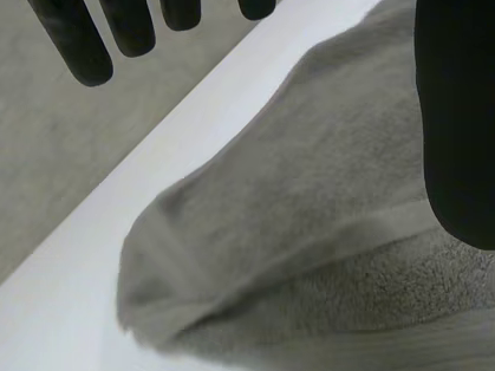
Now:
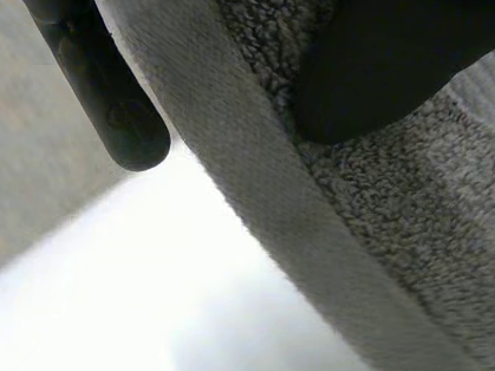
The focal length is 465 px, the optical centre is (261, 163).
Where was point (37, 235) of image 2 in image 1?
[11, 265]
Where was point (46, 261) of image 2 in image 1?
[21, 287]
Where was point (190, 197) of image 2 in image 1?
[138, 205]
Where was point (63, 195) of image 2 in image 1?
[28, 223]
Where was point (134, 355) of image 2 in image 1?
[95, 354]
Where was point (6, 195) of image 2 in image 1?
out of view
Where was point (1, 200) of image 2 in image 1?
out of view
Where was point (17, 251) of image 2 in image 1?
out of view
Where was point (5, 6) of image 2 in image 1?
out of view
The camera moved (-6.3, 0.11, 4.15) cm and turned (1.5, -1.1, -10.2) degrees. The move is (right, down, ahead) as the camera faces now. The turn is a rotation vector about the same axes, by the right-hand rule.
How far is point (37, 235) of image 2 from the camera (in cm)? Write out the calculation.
Match in image 1: (11, 265)
Lens distortion: small
Without the rotation = (11, 265) rotated by (-1.5, 1.1, 10.2) degrees = (6, 232)
Disparity in x = 6 − 37 = -31 px
Pixels from centre = 6 − 261 = -255 px
Depth = (focal length × move right − pixels from centre × move ahead) / disparity = (465 × (-6.3) − (-255) × 4.15) / (-31) = (-2929.5 − (-1058.25)) / (-31) = -1871.25 / (-31) = 60.4 cm
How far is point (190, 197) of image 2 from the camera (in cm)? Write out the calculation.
Match in image 1: (138, 205)
Lens distortion: small
Without the rotation = (138, 205) rotated by (-1.5, 1.1, 10.2) degrees = (141, 195)
Disparity in x = 141 − 190 = -49 px
Pixels from centre = 141 − 261 = -120 px
Depth = (focal length × move right − pixels from centre × move ahead) / disparity = (465 × (-6.3) − (-120) × 4.15) / (-49) = (-2929.5 − (-498)) / (-49) = -2431.5 / (-49) = 49.6 cm
